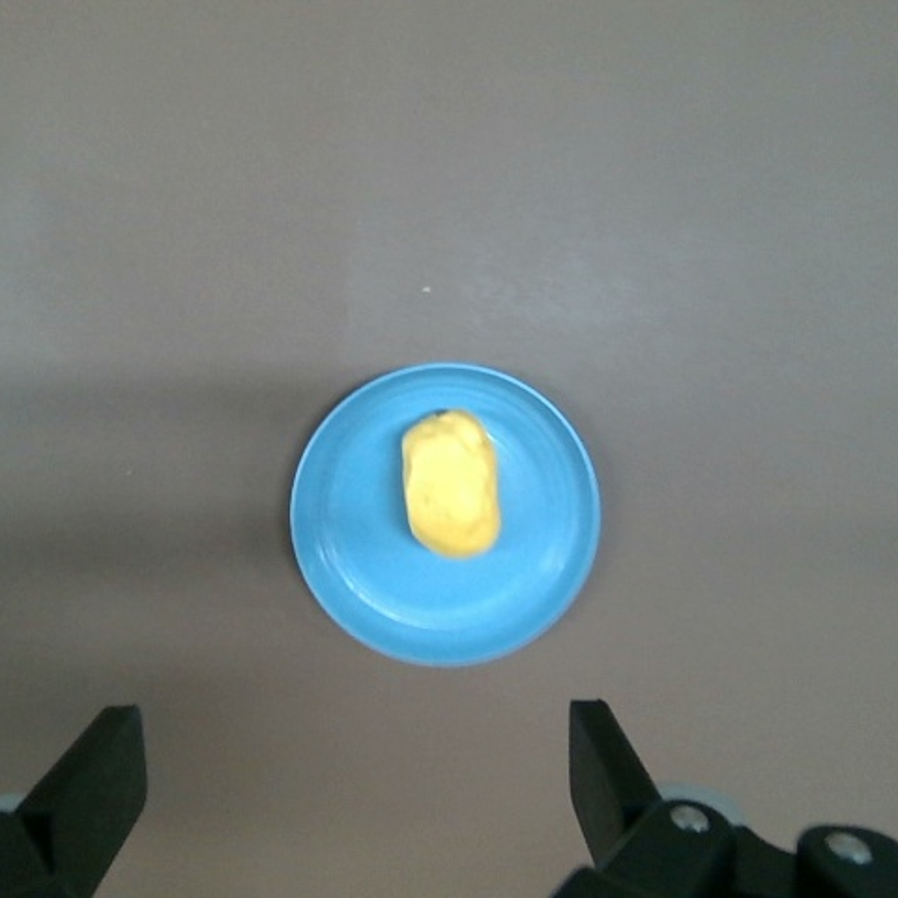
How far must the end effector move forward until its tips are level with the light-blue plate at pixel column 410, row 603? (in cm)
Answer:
30.9 cm
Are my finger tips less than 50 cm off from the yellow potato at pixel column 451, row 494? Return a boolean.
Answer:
true
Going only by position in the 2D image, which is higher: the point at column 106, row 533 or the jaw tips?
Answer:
the point at column 106, row 533
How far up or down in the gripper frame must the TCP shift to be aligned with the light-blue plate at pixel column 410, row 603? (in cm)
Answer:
down: 7.7 cm
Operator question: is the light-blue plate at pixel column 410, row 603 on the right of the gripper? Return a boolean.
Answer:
true
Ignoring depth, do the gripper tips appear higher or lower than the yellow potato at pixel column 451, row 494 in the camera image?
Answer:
lower
